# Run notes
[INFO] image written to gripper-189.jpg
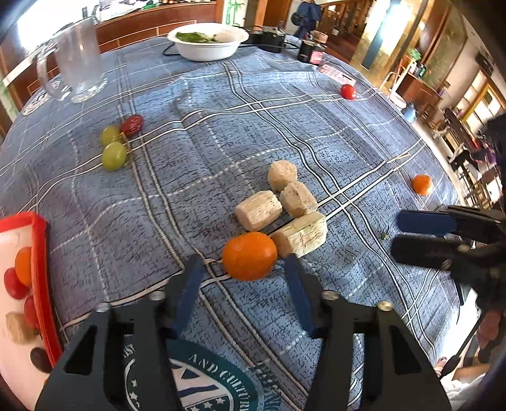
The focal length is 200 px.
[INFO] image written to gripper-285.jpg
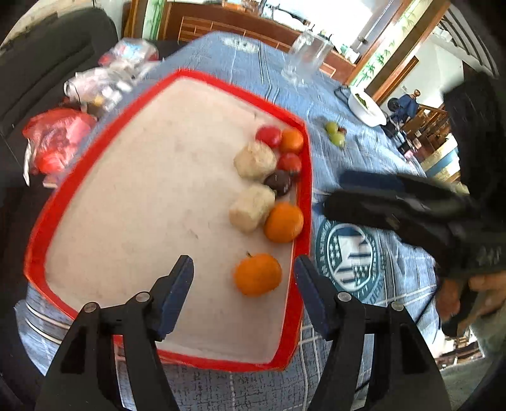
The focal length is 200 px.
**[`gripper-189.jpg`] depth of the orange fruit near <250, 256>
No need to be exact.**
~4 in

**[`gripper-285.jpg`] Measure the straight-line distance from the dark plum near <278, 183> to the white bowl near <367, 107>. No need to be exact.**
~19 in

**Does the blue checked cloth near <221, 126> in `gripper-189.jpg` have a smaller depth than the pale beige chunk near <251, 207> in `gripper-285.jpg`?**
no

